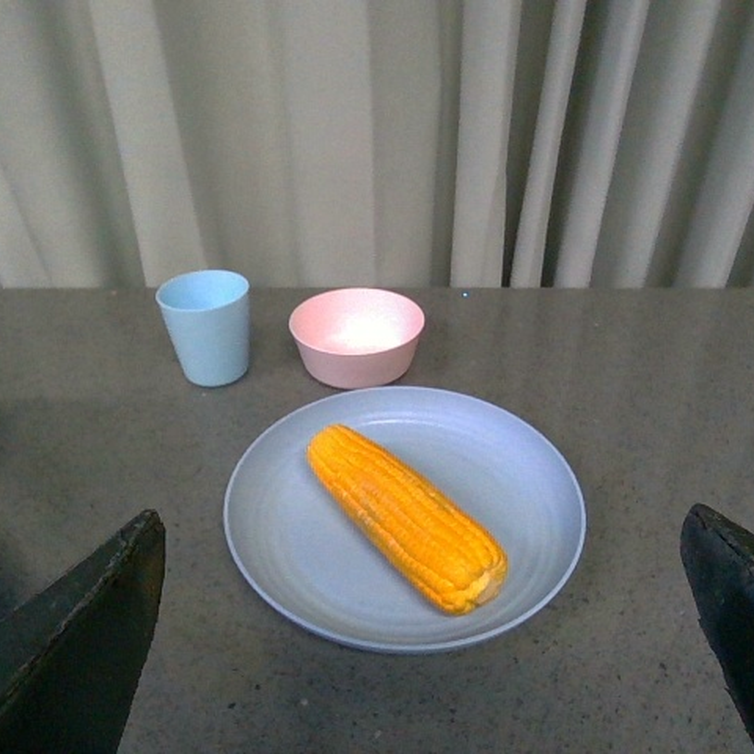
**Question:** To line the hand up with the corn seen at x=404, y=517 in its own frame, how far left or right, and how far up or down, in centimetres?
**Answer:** right: 1.1 cm, down: 17.2 cm

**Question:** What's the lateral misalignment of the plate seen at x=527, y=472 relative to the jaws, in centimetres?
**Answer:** right: 9.8 cm

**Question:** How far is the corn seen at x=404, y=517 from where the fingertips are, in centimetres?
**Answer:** 25.8 cm

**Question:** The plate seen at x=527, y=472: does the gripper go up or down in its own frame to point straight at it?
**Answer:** down

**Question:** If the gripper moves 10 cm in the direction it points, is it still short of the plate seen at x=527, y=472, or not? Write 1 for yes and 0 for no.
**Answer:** 1

